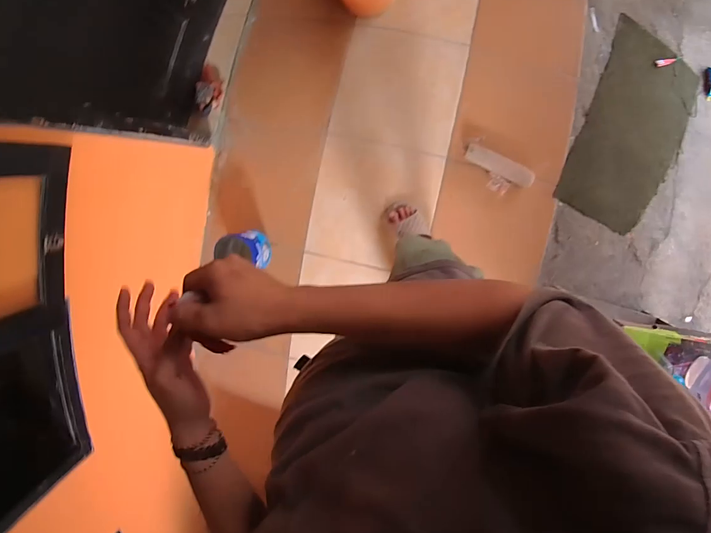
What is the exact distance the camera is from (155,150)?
898 millimetres

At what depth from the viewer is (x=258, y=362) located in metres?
1.405

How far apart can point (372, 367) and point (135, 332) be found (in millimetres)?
245

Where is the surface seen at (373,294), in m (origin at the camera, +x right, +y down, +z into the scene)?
(0.014, 0.022, 0.306)

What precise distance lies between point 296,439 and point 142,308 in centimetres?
22.0

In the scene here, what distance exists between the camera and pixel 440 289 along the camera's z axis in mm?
301

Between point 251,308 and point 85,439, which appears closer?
point 251,308

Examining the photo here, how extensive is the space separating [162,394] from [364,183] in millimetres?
1019

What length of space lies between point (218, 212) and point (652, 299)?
1.676 meters

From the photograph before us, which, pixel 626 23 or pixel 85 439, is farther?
pixel 626 23

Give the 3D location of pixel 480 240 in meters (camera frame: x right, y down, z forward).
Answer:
(0.402, -0.083, 1.212)

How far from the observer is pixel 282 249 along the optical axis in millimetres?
1325

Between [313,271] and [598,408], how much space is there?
1210 millimetres

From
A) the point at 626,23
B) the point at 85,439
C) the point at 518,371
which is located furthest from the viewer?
the point at 626,23

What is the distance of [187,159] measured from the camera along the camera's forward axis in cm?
108.7

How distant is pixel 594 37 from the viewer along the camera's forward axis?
40.10 inches

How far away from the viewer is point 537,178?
3.719ft

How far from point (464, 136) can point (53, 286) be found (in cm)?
120.3

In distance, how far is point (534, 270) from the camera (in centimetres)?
122.9

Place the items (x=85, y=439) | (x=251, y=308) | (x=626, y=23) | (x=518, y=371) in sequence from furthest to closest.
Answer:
(x=626, y=23), (x=85, y=439), (x=251, y=308), (x=518, y=371)

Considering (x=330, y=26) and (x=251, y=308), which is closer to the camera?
(x=251, y=308)

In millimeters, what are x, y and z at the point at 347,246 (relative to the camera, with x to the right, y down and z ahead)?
(-27, -67, 1288)

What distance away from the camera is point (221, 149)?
4.266ft
